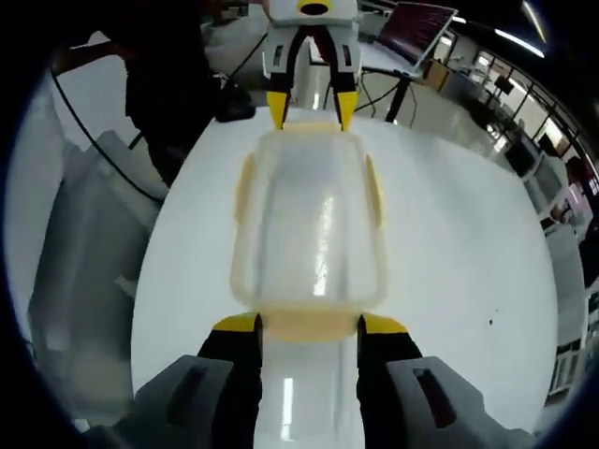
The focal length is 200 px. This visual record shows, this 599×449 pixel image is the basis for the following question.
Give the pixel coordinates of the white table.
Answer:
(468, 281)

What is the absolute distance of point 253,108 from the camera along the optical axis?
1.297 feet

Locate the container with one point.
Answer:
(309, 224)

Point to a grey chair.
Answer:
[75, 253]

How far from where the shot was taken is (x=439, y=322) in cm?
21.5

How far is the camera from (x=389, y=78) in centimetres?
272.0

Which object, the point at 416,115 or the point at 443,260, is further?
the point at 416,115

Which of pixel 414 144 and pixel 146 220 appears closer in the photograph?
pixel 146 220

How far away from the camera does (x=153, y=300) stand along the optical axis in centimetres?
20.1

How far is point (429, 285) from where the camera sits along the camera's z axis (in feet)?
0.793

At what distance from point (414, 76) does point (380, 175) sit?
0.300m

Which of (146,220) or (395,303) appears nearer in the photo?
(395,303)

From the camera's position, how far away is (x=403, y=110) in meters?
2.102

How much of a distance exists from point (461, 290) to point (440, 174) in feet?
0.847

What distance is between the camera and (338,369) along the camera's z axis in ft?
0.615

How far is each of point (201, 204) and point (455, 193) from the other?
493 millimetres

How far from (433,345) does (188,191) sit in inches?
17.69

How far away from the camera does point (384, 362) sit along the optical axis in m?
0.060

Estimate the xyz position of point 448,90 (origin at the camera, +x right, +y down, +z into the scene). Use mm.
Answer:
(3227, -3140, 2797)

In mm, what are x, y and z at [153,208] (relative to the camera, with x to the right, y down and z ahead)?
(-266, -34, 267)

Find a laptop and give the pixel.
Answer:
(416,19)
